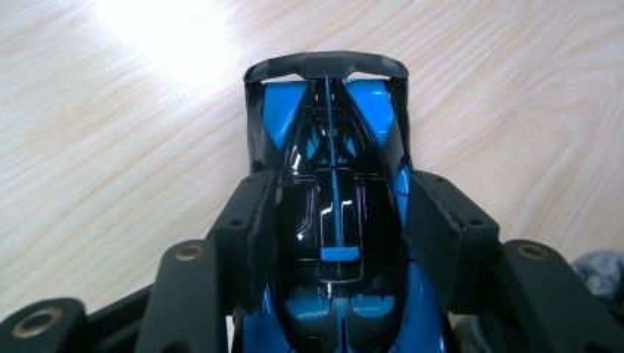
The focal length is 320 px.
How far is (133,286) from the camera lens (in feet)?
0.403

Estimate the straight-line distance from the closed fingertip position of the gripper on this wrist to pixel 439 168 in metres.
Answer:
0.062

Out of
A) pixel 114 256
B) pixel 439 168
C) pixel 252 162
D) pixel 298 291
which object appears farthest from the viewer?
pixel 439 168

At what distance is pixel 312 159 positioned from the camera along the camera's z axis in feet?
0.322

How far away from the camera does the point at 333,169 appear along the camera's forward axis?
0.306ft

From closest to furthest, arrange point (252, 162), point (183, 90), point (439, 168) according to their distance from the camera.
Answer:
point (252, 162), point (439, 168), point (183, 90)

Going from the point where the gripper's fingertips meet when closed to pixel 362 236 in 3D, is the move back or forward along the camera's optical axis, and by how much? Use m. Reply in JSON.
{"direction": "back", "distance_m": 0.028}

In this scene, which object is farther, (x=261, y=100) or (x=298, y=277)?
(x=261, y=100)

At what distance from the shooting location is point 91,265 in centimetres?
12.7

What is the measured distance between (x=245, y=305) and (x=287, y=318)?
0.054 ft

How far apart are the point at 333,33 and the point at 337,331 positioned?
6.76 inches

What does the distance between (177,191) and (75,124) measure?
2.77 inches

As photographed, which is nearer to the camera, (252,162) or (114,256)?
(252,162)

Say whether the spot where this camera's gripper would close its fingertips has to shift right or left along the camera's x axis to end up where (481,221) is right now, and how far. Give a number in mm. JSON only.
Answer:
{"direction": "right", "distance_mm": 27}

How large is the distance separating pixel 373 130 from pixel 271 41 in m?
0.114

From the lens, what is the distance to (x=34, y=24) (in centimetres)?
19.8

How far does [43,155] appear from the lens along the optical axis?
15.1 centimetres

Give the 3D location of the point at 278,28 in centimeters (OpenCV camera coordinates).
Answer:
(-2.1, -9.2, 19.7)

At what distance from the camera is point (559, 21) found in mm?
203

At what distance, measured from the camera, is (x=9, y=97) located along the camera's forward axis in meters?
0.169

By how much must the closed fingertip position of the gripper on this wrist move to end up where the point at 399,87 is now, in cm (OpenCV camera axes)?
(2.4, -4.1, 0.8)

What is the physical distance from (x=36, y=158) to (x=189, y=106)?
74 millimetres

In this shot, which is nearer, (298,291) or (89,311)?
(298,291)

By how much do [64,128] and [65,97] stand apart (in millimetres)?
22

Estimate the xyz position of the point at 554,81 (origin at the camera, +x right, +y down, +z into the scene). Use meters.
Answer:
(0.135, -0.053, 0.177)

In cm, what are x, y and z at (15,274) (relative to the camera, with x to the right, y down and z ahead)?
(-11.7, 3.8, 12.5)

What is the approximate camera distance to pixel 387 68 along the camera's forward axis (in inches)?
4.84
